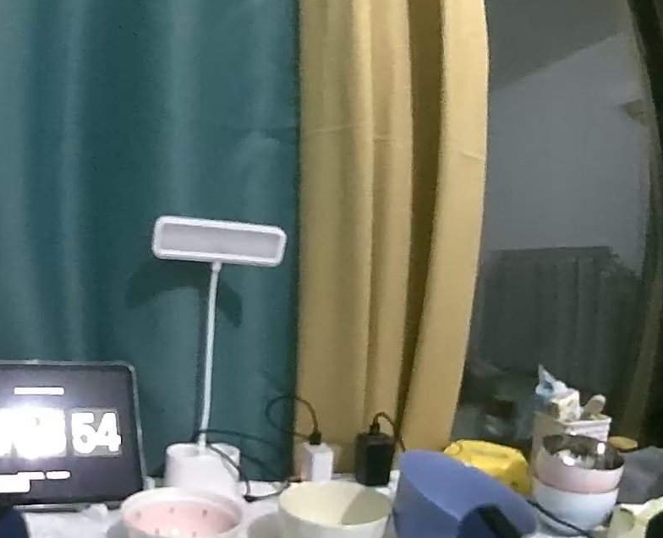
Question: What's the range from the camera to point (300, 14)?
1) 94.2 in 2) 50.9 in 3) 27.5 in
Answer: 3)

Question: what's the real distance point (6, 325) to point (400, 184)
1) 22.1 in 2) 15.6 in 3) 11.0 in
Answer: 1)

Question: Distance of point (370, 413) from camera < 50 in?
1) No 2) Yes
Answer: 2)

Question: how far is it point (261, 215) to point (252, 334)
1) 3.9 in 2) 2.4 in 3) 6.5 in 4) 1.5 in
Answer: 3)

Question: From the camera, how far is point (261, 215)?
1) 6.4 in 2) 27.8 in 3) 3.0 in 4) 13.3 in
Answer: 2)

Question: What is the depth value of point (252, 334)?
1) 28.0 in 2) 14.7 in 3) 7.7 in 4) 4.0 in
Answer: 1)

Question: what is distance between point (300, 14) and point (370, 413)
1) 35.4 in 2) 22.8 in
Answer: 2)

